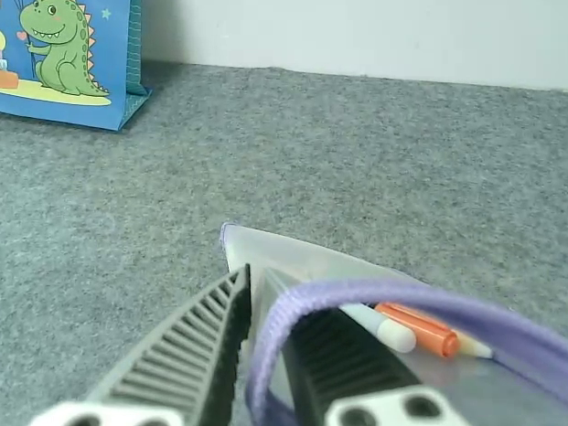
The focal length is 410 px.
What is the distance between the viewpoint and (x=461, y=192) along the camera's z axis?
14.09 inches

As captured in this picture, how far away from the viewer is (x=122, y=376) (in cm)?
8.5

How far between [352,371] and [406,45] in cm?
44.4

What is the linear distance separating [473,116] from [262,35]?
247 mm

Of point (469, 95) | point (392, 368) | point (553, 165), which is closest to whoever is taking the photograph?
point (392, 368)

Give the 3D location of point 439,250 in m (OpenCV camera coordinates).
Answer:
(0.119, 0.028, 0.317)

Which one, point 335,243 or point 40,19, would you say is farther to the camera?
point 40,19

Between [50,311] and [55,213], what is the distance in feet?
0.308

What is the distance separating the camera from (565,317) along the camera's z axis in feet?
0.917

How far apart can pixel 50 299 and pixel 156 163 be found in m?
0.149

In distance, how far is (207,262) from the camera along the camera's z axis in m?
0.309

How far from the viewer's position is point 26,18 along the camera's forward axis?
1.282 feet

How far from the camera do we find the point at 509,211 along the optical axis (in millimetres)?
343

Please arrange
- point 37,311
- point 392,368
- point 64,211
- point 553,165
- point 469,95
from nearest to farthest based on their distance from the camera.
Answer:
point 392,368 → point 37,311 → point 64,211 → point 553,165 → point 469,95

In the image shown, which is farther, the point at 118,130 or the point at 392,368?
the point at 118,130

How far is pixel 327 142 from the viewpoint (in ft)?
1.324

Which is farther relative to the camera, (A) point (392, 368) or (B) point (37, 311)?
(B) point (37, 311)

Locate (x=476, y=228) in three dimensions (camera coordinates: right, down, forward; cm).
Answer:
(15.5, 1.2, 33.2)

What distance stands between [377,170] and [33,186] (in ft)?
1.003

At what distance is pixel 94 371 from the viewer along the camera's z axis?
0.844 feet

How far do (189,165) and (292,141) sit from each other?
0.101m

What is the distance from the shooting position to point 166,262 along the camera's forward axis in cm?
31.0

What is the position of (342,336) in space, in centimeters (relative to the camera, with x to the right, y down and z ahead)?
(1.4, 2.9, 9.7)
